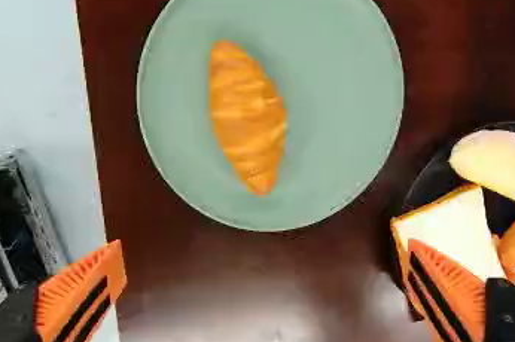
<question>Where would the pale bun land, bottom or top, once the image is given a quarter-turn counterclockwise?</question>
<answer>Top.</answer>
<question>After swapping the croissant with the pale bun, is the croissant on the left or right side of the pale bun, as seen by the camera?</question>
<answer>Right.</answer>
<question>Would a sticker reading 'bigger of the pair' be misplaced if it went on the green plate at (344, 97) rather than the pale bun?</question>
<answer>No.</answer>
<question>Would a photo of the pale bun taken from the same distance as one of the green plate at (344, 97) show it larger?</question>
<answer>No.</answer>
